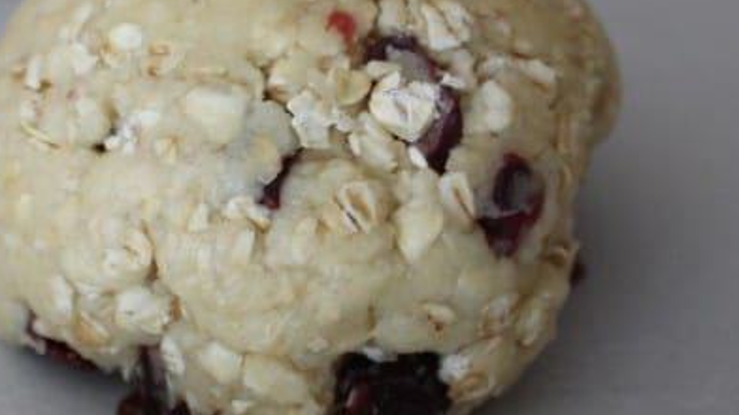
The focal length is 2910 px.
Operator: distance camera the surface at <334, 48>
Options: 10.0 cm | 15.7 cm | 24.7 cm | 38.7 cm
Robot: 24.7 cm
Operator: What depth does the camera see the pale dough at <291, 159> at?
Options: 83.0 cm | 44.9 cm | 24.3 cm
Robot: 24.3 cm
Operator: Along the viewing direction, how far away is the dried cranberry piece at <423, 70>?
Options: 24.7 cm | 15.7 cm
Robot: 24.7 cm
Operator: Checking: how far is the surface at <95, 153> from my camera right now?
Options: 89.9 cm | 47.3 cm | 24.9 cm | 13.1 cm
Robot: 24.9 cm
